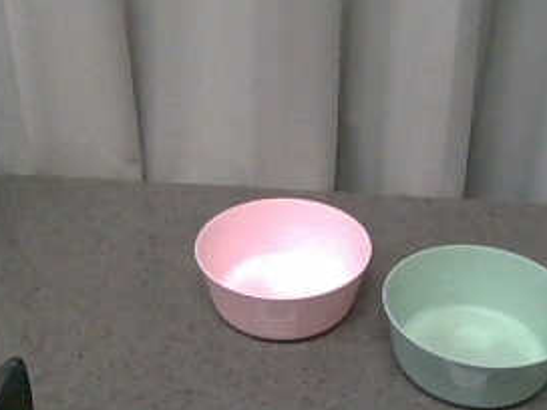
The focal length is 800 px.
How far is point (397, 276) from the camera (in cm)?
51.6
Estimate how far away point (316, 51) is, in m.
0.64
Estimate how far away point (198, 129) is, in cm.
69.5
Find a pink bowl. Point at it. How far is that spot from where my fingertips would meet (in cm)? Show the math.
Where the fingertips would meet: at (341, 380), depth ~ 10.0 cm
Pink bowl: at (280, 260), depth ~ 59.7 cm
Forward = object depth - fingertip depth = 59.7 - 10.0 = 49.7 cm
Right of the fingertips ~ -0.7 cm
Down from the fingertips ~ 2.2 cm
Total distance = sqrt(forward**2 + right**2 + down**2) = sqrt(49.7**2 + (-0.7)**2 + 2.2**2) = 49.8 cm
